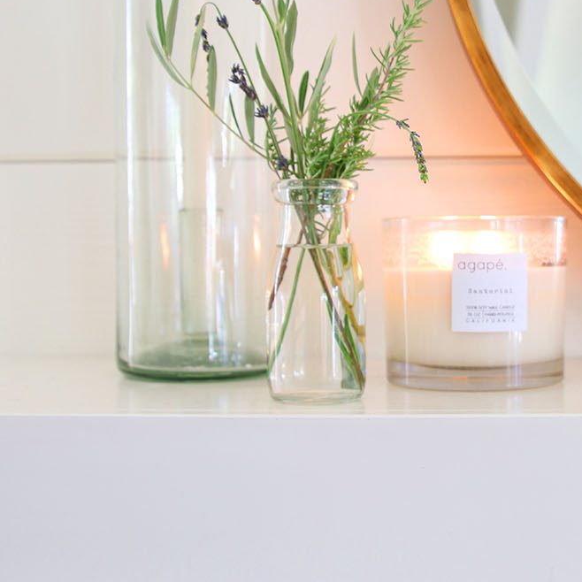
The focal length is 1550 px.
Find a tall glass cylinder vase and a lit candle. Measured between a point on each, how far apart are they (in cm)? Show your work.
Tall glass cylinder vase: pixel (156, 119), depth ≈ 79.7 cm
Lit candle: pixel (475, 301), depth ≈ 73.9 cm
Gap in the image plane ≈ 18.4 cm
Depth gap = 79.7 - 73.9 = 5.8 cm
Distance = sqrt(gap in the image plane^2 + depth gap^2) = sqrt(18.4^2 + 5.8^2) = 19.3 cm
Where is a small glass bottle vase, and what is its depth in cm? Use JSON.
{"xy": [317, 297], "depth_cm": 73.5}
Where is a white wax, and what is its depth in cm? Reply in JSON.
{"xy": [463, 347], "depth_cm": 74.5}
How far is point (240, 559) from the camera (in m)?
0.675
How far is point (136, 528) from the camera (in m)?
0.678
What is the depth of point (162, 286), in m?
0.794
